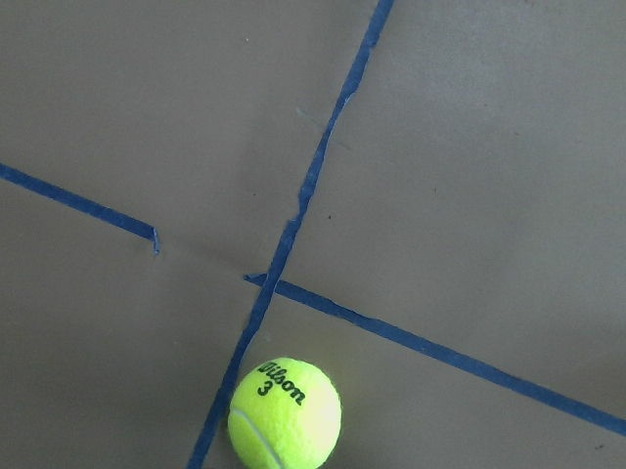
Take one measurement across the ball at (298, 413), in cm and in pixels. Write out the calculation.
Actual size ≈ 6.5 cm
Edges: (230, 413), (340, 413)
Apparent size = 340 - 230 = 110 px
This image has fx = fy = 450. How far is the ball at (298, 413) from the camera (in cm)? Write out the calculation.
Distance from the camera = focal length * actual size / apparent size = 450 * 6.5 / 110 = 26.6 cm
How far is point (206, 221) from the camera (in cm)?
32.0
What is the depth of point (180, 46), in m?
0.32
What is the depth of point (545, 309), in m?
0.30
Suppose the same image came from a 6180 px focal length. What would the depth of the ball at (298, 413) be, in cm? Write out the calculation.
Distance from the camera = focal length * actual size / apparent size = 6180 * 6.5 / 110 = 365.2 cm
